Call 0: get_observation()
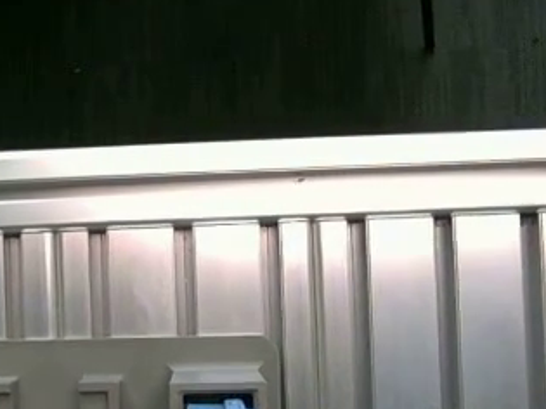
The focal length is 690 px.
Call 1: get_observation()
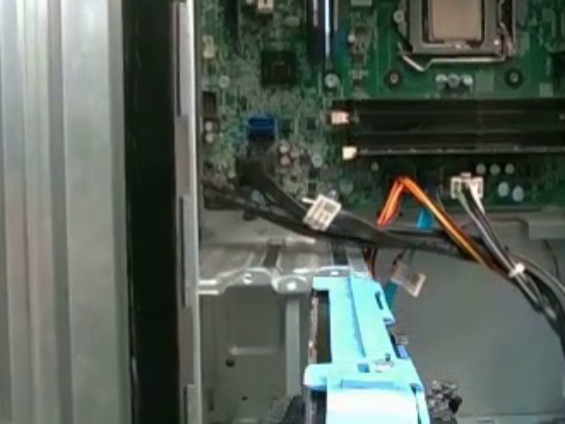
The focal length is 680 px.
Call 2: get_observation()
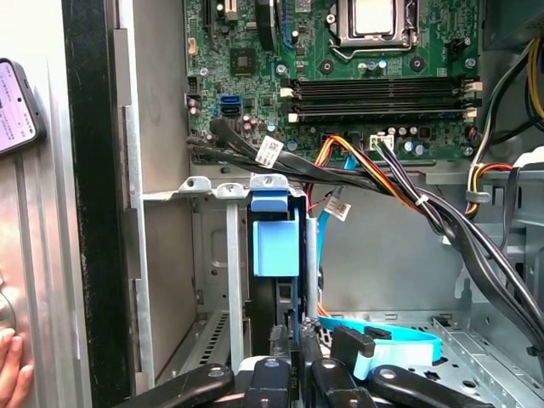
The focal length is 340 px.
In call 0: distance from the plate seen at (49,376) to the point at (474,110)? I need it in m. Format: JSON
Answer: {"estimate_m": 0.981}
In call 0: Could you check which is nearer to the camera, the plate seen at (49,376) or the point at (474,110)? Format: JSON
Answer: {"estimate": "plate seen at (49,376)"}
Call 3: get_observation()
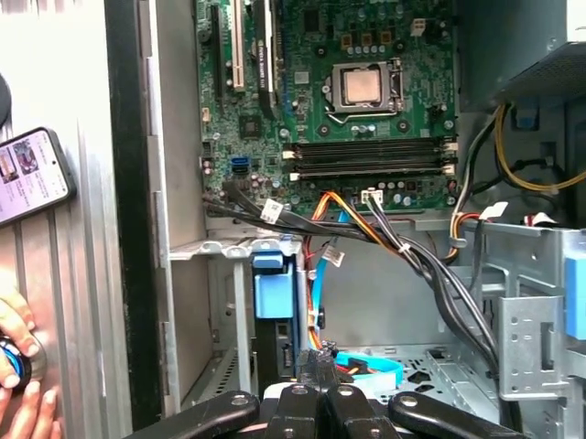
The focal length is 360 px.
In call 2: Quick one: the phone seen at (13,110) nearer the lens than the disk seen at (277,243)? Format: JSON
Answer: {"estimate": false}
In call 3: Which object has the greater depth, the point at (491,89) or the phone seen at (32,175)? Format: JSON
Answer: {"estimate": "phone seen at (32,175)"}
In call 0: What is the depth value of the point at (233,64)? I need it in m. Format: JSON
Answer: {"estimate_m": 1.124}
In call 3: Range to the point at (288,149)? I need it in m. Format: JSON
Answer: {"estimate_m": 0.334}
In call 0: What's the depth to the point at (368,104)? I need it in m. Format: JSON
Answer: {"estimate_m": 1.135}
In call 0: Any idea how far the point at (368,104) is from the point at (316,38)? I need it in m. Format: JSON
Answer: {"estimate_m": 0.135}
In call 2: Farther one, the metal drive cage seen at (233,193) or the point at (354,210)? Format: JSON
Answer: {"estimate": "point at (354,210)"}
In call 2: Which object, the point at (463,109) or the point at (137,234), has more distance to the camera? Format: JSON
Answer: {"estimate": "point at (463,109)"}
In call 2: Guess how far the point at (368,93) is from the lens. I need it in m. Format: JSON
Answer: {"estimate_m": 0.276}
